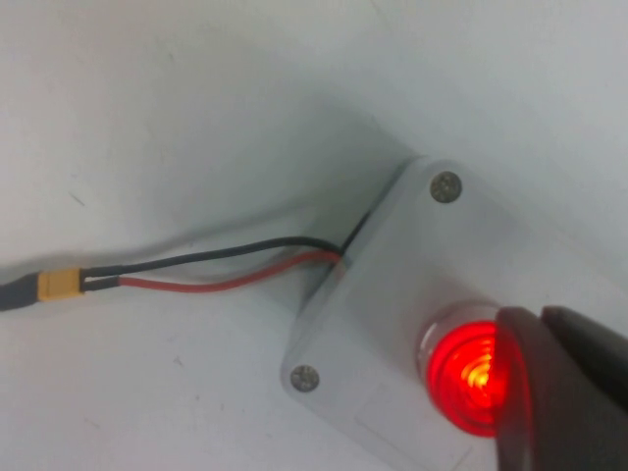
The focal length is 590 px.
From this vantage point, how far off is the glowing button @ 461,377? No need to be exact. 5 inches.
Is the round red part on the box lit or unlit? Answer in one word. Lit
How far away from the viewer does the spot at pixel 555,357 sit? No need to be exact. 3 inches.
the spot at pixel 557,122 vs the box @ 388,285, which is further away The spot at pixel 557,122.
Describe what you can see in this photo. A pale grey box with screws in its corners has a round, glowing red button or light on it. Red and black wires run from its side to a yellow connector on the left. Dark gripper fingers reach in from the right and partly cover the box.
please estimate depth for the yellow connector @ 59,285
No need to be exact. 9 inches.
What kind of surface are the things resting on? They are on a plain, whitish surface with a few small marks.
